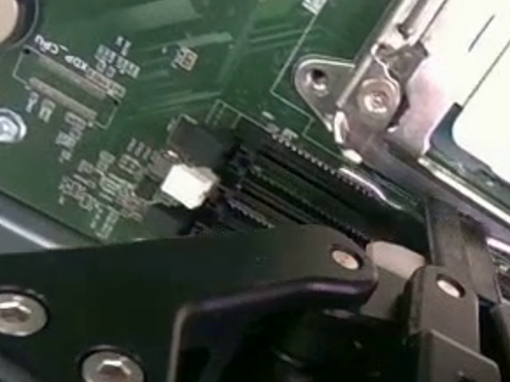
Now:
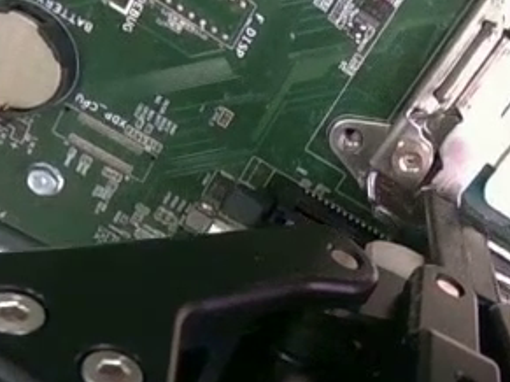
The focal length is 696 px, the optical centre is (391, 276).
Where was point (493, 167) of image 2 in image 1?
[461, 106]
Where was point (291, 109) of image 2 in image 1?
[255, 49]
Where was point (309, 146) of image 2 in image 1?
[274, 89]
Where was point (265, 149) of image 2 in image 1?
[229, 92]
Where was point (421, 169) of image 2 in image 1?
[388, 109]
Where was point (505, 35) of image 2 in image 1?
out of view
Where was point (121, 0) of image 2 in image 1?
out of view
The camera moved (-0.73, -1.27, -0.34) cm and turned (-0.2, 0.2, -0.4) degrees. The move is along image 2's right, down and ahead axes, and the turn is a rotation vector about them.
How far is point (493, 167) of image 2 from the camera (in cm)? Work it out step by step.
In image 1: (461, 106)
Lens distortion: small
Corrected for the turn = (461, 106) rotated by (0.2, -0.2, 0.4) degrees = (460, 104)
Shift in y = 104 - 167 = -63 px
Pixels from centre = 104 - 276 = -172 px
Depth = (focal length × move down - pixels from centre × move ahead) / shift = (696 × (-1.27) - (-172) × (-0.34)) / (-63) = (-883.92 - 58.48) / (-63) = -942.4 / (-63) = 15.0 cm
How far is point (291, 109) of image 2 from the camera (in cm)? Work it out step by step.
In image 1: (255, 49)
Lens distortion: small
Corrected for the turn = (255, 49) rotated by (0.2, -0.2, 0.4) degrees = (254, 45)
Shift in y = 45 - 109 = -64 px
Pixels from centre = 45 - 276 = -231 px
Depth = (focal length × move down - pixels from centre × move ahead) / shift = (696 × (-1.27) - (-231) × (-0.34)) / (-64) = (-883.92 - 78.54) / (-64) = -962.46 / (-64) = 15.0 cm
